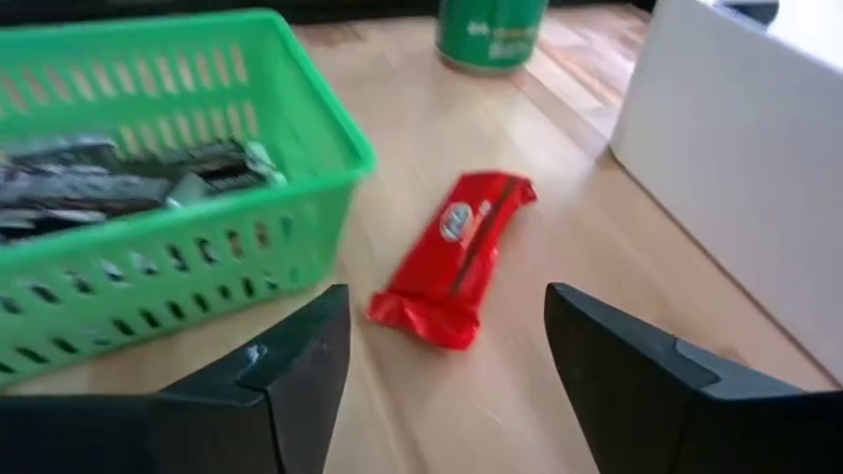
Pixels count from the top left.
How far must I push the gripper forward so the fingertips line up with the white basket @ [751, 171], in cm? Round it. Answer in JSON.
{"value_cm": 6}
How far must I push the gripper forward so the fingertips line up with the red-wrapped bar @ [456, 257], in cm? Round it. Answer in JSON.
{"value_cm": 4}
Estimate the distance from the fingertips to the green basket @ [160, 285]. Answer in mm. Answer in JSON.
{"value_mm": 80}
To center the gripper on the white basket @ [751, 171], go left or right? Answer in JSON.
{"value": "right"}
